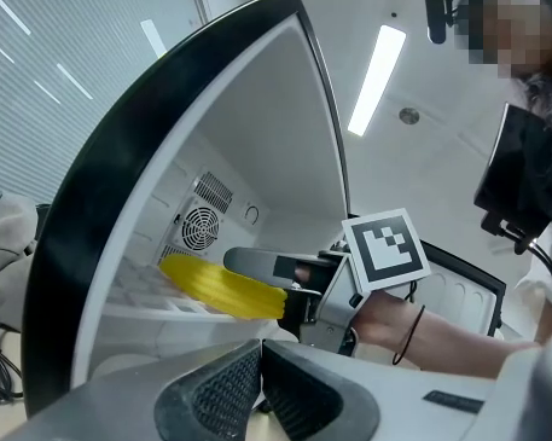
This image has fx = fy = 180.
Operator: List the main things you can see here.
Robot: Yellow corn cob, grippers, square black-and-white marker, person's arm, white compartment with a fan grille, ceiling lights
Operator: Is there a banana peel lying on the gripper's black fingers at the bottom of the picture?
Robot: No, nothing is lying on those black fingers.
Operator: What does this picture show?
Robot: A hand-held gripper with a black-and-white marker holds a yellow corn cob by the opening of a white compartment with a fan grille, seen from above another gripper's black fingers.
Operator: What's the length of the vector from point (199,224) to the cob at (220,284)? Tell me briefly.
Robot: ~160 millimetres
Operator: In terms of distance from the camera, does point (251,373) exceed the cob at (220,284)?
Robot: No.
